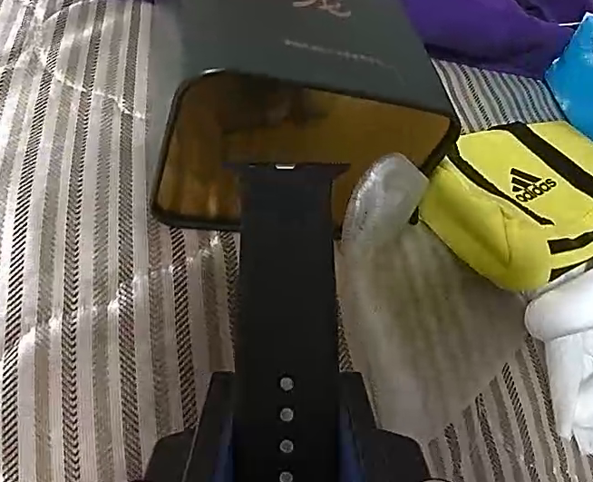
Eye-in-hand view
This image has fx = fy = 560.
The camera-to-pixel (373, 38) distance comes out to 0.150 meters.
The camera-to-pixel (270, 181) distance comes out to 0.130 meters.
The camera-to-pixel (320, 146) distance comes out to 0.148 meters.
